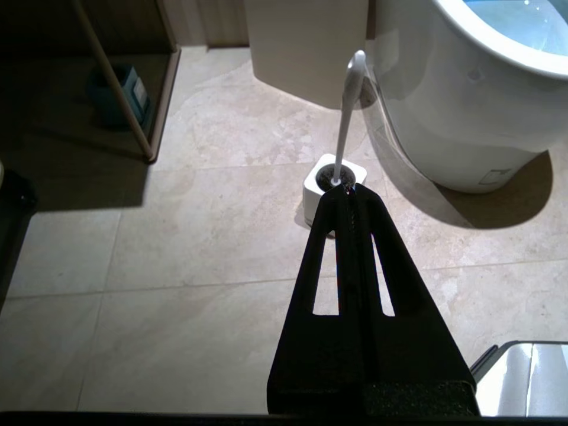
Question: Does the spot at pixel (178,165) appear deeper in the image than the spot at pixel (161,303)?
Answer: Yep.

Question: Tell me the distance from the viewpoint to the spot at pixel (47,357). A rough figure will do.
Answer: 73 cm.

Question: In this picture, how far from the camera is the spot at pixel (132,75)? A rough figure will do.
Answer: 97 cm.

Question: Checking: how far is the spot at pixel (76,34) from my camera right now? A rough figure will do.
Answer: 119 cm.

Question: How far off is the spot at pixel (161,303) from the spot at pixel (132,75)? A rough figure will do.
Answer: 57 cm.

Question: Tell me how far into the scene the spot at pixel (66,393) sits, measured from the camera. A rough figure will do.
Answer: 70 cm.

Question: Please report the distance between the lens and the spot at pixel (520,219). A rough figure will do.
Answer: 82 cm.

